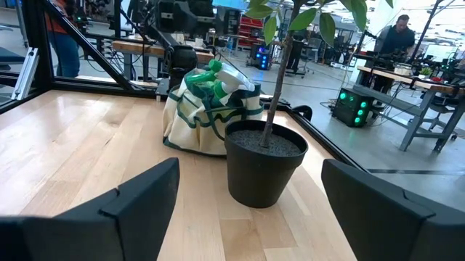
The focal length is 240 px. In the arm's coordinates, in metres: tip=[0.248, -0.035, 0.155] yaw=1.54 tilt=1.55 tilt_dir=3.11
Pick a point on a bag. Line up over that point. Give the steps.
Bag: pixel (197, 117)
Going straight down, the gripper lands: below the image
Offset right in the image ≈ -0.057 m
Offset up in the image ≈ 0.285 m
Image right, in the arm's axes = (cos(yaw), sin(yaw)) = (cos(1.54), sin(1.54)) = (0.031, 1.000)
Image up, in the arm's axes = (-sin(yaw), cos(yaw)) = (-1.000, 0.031)
Move = offset right × image right + offset up × image up = -0.057 × (0.031, 1.000) + 0.285 × (-1.000, 0.031) = (-0.287, -0.048) m
Goal = tip + move = (0.248, -0.035) + (-0.287, -0.048) = (-0.039, -0.083) m
Distance to move = √((-0.287)² + (-0.048)²) = 0.291 m
Lined up to begin with (within 0.02 m)? 0.291 ≥ 0.02, so no
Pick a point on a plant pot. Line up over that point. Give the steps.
Plant pot: pixel (260, 171)
Going straight down, the gripper lands: below the image
Offset right in the image ≈ 0.041 m
Offset up in the image ≈ 0.165 m
Image right, in the arm's axes = (cos(yaw), sin(yaw)) = (cos(1.54), sin(1.54)) = (0.031, 1.000)
Image up, in the arm's axes = (-sin(yaw), cos(yaw)) = (-1.000, 0.031)
Move = offset right × image right + offset up × image up = 0.041 × (0.031, 1.000) + 0.165 × (-1.000, 0.031) = (-0.164, 0.046) m
Goal = tip + move = (0.248, -0.035) + (-0.164, 0.046) = (0.084, 0.011) m
Distance to move = √((-0.164)² + 0.046²) = 0.170 m
Lined up to begin with (within 0.02 m)? 0.170 ≥ 0.02, so no
